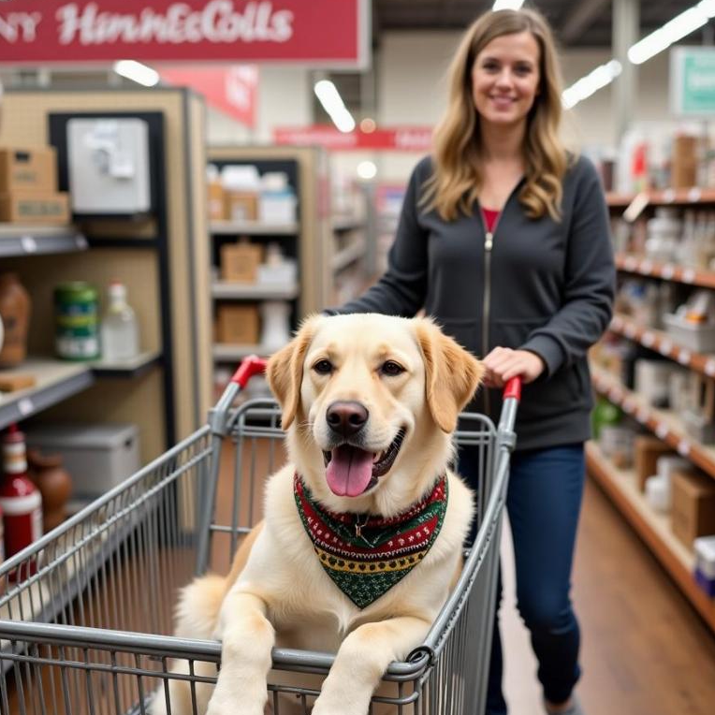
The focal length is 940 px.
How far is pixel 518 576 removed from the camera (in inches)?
92.5

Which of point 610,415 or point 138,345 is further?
point 610,415

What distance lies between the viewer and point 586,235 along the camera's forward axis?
7.57 feet

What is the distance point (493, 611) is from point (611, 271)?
2.94ft

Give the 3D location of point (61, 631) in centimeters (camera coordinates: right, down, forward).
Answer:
(-41, 38, 131)

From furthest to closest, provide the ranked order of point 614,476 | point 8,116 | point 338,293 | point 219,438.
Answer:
1. point 338,293
2. point 614,476
3. point 8,116
4. point 219,438

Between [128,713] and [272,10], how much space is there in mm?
4359

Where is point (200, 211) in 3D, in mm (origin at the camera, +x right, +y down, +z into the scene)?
(-753, -703, 4561)

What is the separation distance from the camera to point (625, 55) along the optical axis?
9830 millimetres

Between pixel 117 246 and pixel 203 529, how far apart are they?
253 centimetres

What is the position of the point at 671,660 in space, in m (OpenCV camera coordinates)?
(1.14, 1.10, 3.37)

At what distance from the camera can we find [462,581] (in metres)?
1.46

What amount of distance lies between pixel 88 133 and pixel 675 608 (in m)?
3.21

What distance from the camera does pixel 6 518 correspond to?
10.9 ft

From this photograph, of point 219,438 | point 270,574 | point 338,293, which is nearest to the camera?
point 270,574

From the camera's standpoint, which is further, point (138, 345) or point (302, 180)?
point (302, 180)

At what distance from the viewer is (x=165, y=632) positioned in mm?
2661

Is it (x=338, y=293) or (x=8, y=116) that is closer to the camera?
(x=8, y=116)

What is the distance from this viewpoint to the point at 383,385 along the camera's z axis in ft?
5.40

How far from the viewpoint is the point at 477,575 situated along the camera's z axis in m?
1.79

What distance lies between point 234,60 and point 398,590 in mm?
4425

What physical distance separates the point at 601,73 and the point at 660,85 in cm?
158

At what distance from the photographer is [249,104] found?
11.4 meters
